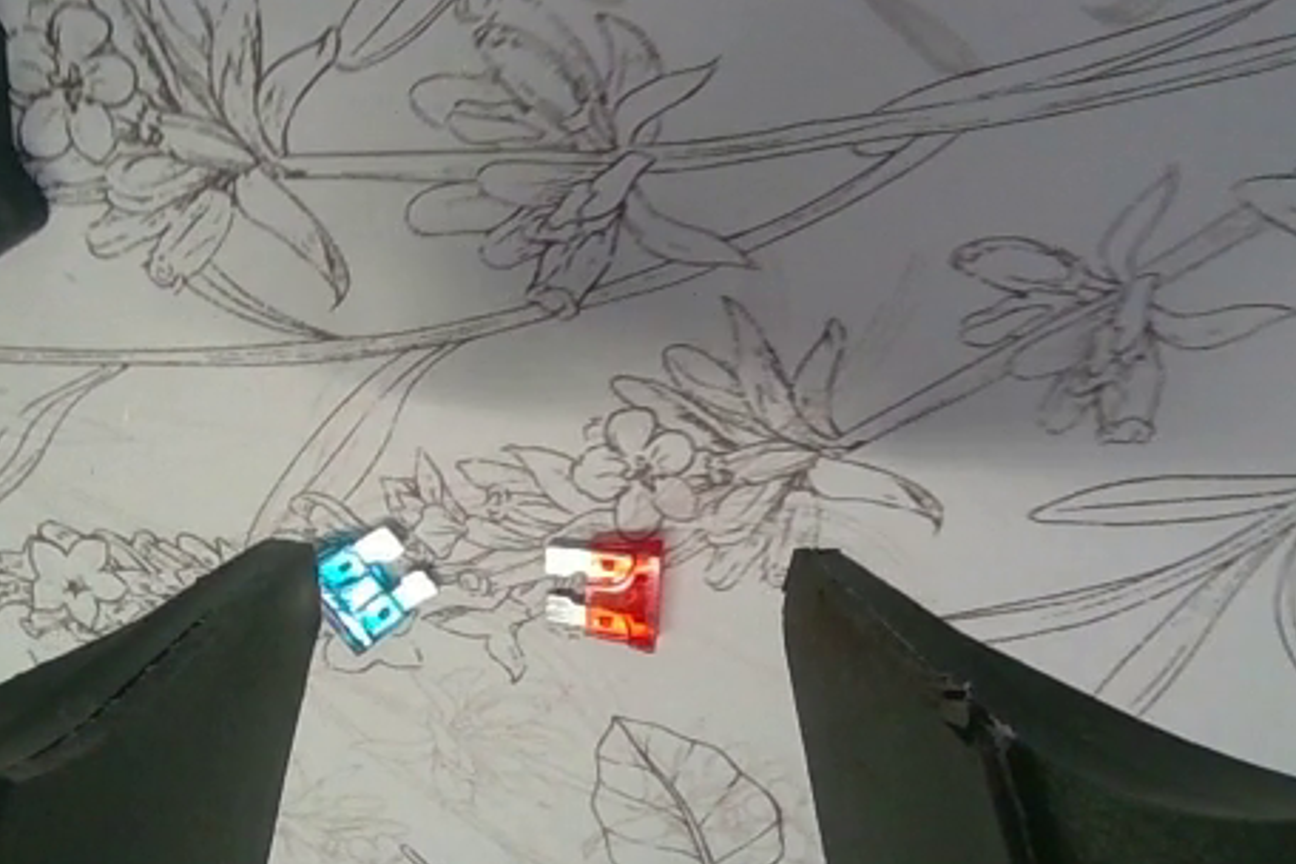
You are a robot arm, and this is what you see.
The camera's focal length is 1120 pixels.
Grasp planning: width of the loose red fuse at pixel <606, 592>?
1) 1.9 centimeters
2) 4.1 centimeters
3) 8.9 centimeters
1) 1.9 centimeters
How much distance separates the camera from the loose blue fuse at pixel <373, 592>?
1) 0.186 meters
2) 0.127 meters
1) 0.186 meters
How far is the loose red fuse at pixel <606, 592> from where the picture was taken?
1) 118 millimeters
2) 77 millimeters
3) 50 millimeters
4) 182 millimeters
4) 182 millimeters
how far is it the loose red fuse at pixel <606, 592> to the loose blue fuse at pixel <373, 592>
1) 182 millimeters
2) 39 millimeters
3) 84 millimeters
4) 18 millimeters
2) 39 millimeters
